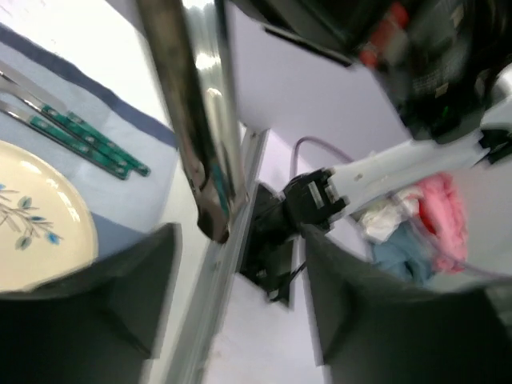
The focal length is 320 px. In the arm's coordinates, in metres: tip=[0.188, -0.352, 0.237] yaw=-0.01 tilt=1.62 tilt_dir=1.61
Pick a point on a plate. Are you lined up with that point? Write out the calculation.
Plate: pixel (49, 239)
Where the gripper would land if lowered vertically: (75, 341)
Gap right in the picture ≈ -0.056 m
Gap up in the picture ≈ 0.077 m
Picture right, in the arm's axes = (cos(yaw), sin(yaw)) = (cos(-0.01), sin(-0.01)) = (1.000, -0.010)
Picture up, in the arm's axes = (-sin(yaw), cos(yaw)) = (0.010, 1.000)
Move = gap right · picture right + gap up · picture up = -0.056 · (1.000, -0.010) + 0.077 · (0.010, 1.000) = (-0.055, 0.078) m
Target = tip + move = (0.188, -0.352) + (-0.055, 0.078) = (0.133, -0.274) m
Distance to move = √((-0.055)² + 0.078²) = 0.095 m
Lined up (within 0.02 m)? 0.095 ≥ 0.02, so no
